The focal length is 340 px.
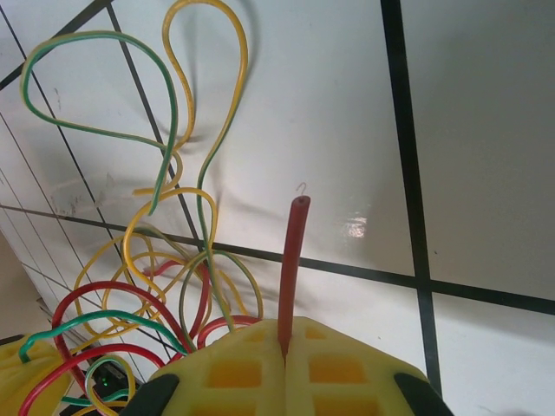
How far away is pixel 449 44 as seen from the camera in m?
0.064

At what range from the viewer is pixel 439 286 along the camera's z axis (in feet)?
0.291

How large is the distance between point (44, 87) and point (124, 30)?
96 mm

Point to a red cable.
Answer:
[292, 261]

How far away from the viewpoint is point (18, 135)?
25.3cm

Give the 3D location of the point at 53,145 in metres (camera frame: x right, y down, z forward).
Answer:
(-0.142, -0.042, 0.216)

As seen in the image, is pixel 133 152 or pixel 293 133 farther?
pixel 133 152

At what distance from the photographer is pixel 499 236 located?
74 millimetres

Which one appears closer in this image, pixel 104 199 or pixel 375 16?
pixel 375 16

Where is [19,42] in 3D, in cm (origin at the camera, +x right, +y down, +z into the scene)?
(-13.7, -8.9, 18.0)

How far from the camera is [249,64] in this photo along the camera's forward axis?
9.5 cm

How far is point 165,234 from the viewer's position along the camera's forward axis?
0.569ft

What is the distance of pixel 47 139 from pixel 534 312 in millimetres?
260

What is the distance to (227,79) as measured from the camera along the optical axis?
0.335 ft

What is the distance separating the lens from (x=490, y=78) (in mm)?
63

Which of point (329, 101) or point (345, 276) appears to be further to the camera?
point (345, 276)

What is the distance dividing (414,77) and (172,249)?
0.142 m

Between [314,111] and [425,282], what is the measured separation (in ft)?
0.177
